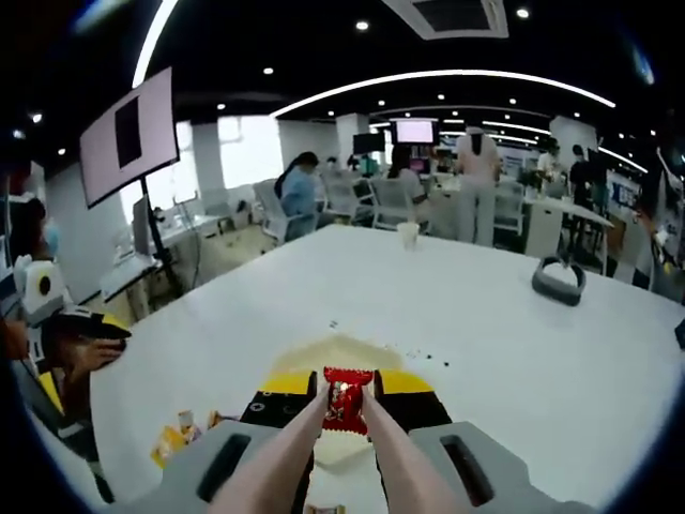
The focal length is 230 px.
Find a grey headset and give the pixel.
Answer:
(558, 282)

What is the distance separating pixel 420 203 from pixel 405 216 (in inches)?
8.72

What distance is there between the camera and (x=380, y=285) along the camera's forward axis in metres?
0.570

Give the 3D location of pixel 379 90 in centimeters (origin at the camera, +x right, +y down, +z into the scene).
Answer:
(74.0, -395.6, 396.8)

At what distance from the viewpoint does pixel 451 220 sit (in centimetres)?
225.3

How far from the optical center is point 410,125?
7.453 ft

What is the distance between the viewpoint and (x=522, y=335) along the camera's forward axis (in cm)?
33.2

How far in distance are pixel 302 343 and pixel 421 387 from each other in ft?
1.154

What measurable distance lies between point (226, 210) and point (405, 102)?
4.980 m

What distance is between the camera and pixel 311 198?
1.892 m

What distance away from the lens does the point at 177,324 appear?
45.3cm

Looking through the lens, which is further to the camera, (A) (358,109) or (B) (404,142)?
(A) (358,109)

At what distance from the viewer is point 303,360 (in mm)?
343

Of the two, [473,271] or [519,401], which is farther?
[473,271]

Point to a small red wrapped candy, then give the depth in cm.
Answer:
(347, 398), 10.0 cm

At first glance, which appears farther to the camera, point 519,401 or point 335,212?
point 335,212

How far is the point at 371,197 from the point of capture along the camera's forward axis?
2.187 m

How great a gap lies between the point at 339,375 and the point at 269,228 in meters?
2.166

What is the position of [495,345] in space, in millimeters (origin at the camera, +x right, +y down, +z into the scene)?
(271, 146, 332)
